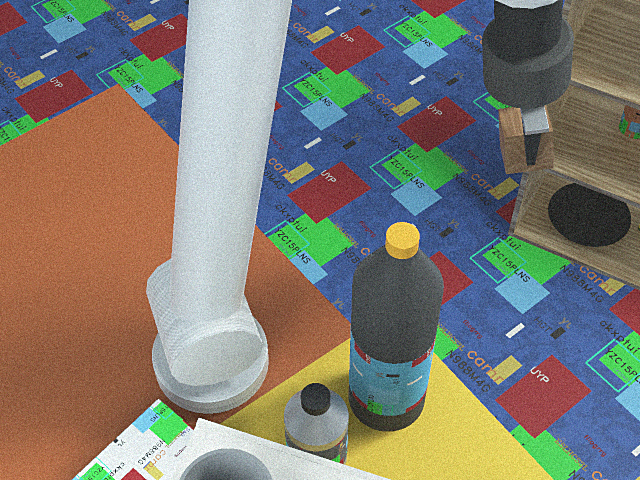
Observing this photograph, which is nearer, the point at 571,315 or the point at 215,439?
the point at 215,439

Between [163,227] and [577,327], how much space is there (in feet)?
4.101

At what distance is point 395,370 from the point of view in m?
1.001

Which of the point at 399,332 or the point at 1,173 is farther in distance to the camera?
the point at 1,173

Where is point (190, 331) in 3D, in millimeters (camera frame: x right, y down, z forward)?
(-134, 94, 1024)

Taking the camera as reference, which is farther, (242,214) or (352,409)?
(352,409)

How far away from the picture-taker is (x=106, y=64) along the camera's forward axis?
9.033 ft

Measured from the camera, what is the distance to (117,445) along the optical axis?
1039mm

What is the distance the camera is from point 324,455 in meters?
1.023

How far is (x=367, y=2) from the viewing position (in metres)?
2.899

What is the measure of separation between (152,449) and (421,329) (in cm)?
31.5

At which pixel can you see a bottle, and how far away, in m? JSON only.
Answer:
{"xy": [317, 423], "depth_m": 0.994}

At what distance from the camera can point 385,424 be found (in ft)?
3.611

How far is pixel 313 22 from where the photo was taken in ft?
9.349

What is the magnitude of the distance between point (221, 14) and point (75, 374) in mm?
581

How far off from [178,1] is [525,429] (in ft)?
5.286

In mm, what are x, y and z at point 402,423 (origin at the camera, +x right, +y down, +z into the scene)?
(92, 205, 1105)

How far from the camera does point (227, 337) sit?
102.9cm
